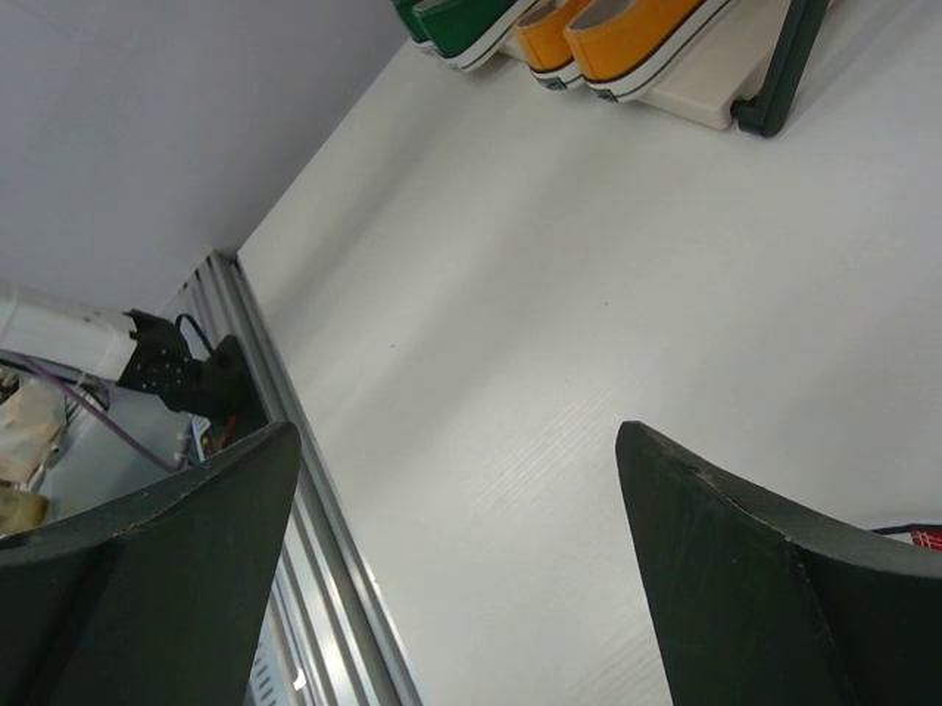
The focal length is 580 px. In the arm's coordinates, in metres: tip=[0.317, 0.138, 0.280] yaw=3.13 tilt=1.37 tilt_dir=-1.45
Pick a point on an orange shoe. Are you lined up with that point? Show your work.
Orange shoe: pixel (626, 43)
Where the gripper would land if lowered vertically: (700, 554)
Offset right in the picture ≈ 0.027 m (measured in the arm's xy plane; from this camera angle, the point appears left of the landing spot)
Offset up in the picture ≈ 0.359 m
Picture right, in the arm's axes = (cos(yaw), sin(yaw)) = (cos(3.13), sin(3.13)) = (-1.000, 0.012)
Picture up, in the arm's axes = (-sin(yaw), cos(yaw)) = (-0.012, -1.000)
Move = offset right × picture right + offset up × picture up = 0.027 × (-1.000, 0.012) + 0.359 × (-0.012, -1.000) = (-0.031, -0.359) m
Target = tip + move = (0.317, 0.138) + (-0.031, -0.359) = (0.286, -0.221) m
Length of the move = √((-0.031)² + (-0.359)²) = 0.360 m
Lined up (within 0.02 m)? 0.360 ≥ 0.02, so no
